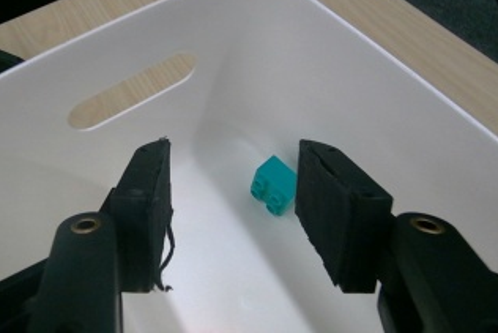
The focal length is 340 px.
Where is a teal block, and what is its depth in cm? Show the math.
Location: (275, 179)
Edge pixels: (258, 168), (290, 201)
Size in the image = √((290 − 258)² + (201 − 168)²) = 46 px
Actual size ≈ 3.1 cm
Distance = focal length × actual size / size in the image = 340 × 3.1 / 46 = 22.9 cm
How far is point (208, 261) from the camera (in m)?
0.249
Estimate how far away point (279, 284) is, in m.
0.237
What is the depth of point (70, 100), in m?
0.180
